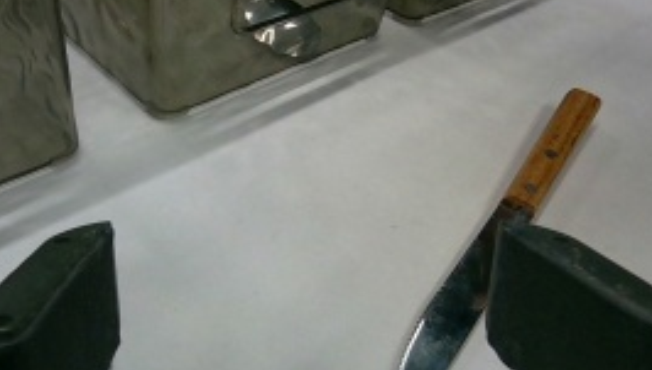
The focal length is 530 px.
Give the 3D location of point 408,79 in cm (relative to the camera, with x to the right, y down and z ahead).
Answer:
(4.1, -5.3, 28.1)

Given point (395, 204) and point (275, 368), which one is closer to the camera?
point (275, 368)

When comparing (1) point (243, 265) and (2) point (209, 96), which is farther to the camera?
(2) point (209, 96)

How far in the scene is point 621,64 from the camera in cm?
34.1

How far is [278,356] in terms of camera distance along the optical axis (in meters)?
0.153

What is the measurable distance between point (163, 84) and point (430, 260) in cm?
12.2

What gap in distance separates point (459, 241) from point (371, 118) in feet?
0.243

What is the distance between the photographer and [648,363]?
6.6 centimetres

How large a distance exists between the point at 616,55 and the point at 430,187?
0.663ft

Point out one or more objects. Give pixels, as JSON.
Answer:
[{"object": "knife", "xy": [479, 278]}]

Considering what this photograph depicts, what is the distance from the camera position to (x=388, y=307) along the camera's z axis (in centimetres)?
17.5

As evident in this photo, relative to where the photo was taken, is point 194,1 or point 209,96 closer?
point 194,1

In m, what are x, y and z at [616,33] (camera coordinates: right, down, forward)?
(0.186, -0.098, 0.374)

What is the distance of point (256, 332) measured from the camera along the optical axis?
0.515ft

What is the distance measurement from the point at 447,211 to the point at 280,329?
88 millimetres

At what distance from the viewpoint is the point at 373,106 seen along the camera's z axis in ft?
0.840

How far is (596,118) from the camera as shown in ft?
0.949

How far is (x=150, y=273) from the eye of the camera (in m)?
0.163
